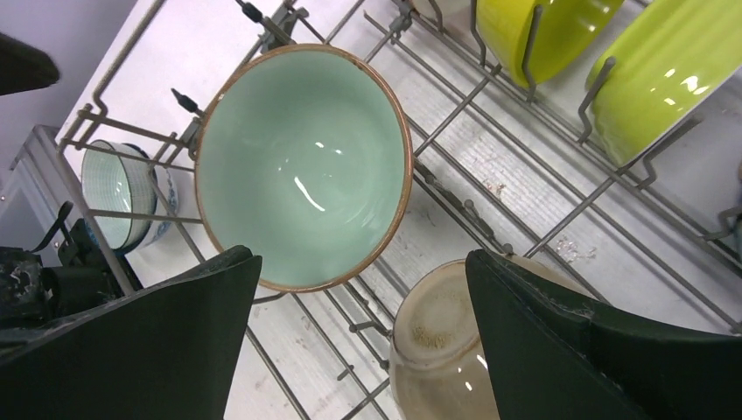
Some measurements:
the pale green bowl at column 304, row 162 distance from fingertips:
88 millimetres
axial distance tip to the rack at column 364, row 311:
64 millimetres
